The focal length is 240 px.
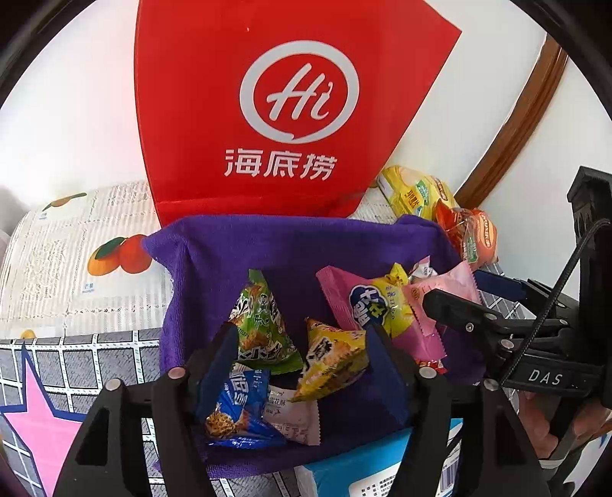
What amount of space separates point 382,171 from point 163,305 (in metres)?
0.365

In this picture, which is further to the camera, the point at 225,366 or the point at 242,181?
the point at 242,181

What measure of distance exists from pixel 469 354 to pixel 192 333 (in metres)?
0.301

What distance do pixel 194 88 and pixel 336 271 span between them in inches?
7.20

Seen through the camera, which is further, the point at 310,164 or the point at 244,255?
the point at 244,255

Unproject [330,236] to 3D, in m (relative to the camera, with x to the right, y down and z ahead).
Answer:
(0.030, -0.031, 0.245)

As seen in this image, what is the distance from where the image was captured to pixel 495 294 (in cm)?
15.8

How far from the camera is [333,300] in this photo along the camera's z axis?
199 millimetres

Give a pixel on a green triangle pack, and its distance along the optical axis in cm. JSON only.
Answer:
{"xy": [264, 317], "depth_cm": 14.5}

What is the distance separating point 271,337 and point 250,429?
64 mm

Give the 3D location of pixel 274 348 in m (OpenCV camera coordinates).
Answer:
(-0.019, 0.058, 0.155)

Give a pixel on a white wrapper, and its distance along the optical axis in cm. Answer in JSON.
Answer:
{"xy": [295, 417], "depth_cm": 14.1}

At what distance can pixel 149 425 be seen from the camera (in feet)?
0.396

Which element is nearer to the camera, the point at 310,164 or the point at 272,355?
the point at 272,355

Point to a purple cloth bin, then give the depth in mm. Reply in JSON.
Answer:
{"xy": [237, 245], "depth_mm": 212}

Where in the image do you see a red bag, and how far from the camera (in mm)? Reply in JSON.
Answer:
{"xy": [291, 107], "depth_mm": 136}

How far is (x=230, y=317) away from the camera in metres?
0.176

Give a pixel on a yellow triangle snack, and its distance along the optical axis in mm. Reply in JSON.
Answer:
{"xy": [333, 359], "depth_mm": 130}

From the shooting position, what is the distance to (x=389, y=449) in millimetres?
111

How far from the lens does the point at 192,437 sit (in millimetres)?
49

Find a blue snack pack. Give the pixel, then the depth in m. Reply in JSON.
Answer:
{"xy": [237, 409], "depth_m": 0.122}

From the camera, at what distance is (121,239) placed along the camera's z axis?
198 mm

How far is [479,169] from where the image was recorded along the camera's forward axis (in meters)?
0.455
